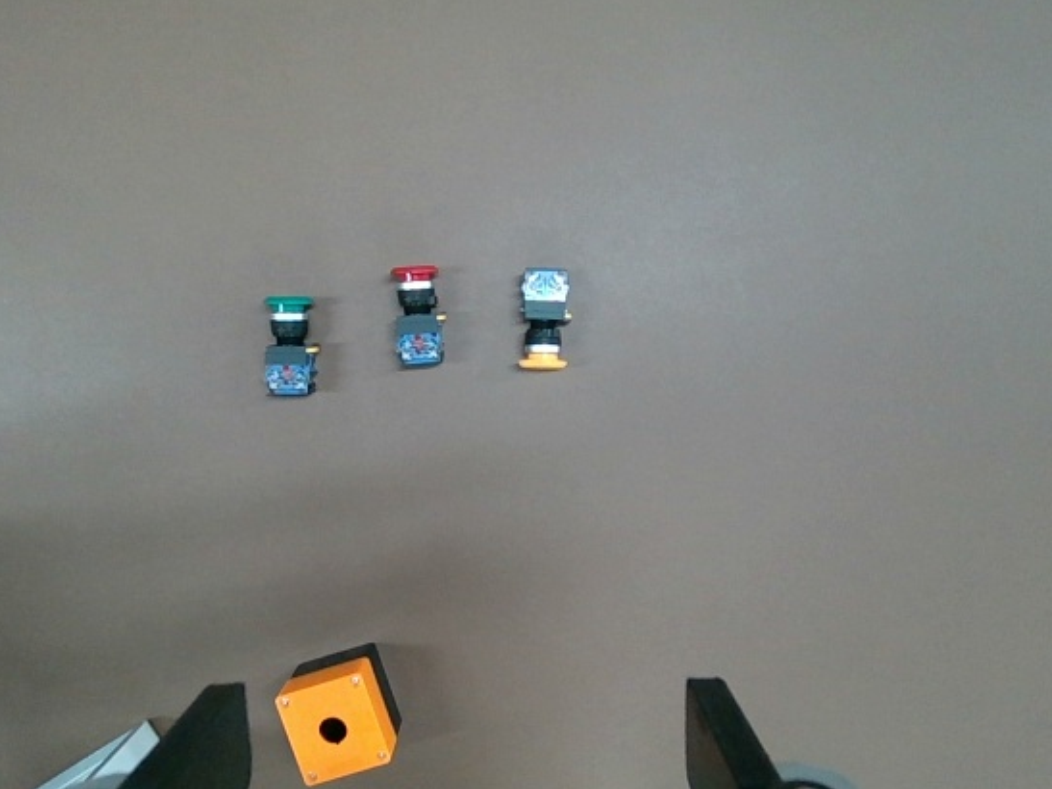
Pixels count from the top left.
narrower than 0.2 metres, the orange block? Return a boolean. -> true
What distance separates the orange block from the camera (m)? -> 0.580 metres
